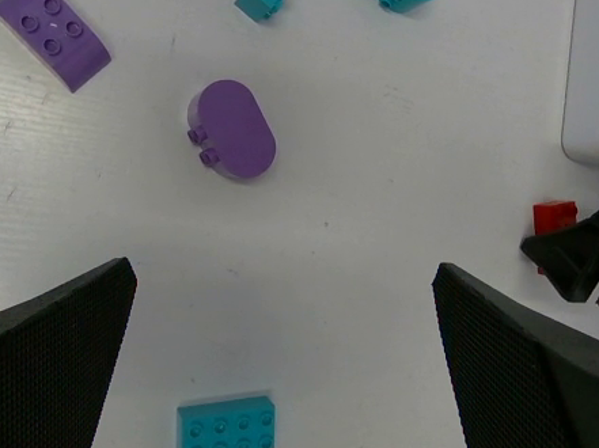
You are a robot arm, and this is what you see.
Question: Were the small purple brick @ (34, 11) swapped with the purple rounded lego @ (230, 128), would the small purple brick @ (34, 11) move toward the left side of the frame?
Answer: no

Question: Suppose the small purple brick @ (34, 11) gets towed away from the purple rounded lego @ (230, 128). Which side of the small purple brick @ (34, 11) is at the front, left or right?
Answer: left

